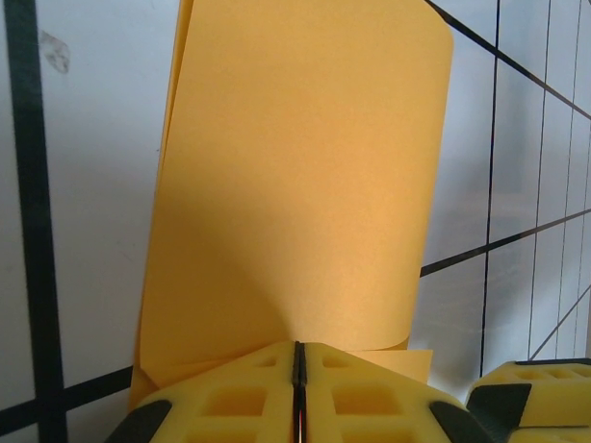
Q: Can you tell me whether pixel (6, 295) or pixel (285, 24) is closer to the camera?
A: Pixel (6, 295).
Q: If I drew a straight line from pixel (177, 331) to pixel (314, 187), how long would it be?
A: About 4.9 cm.
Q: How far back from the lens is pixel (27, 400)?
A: About 5.9 cm.
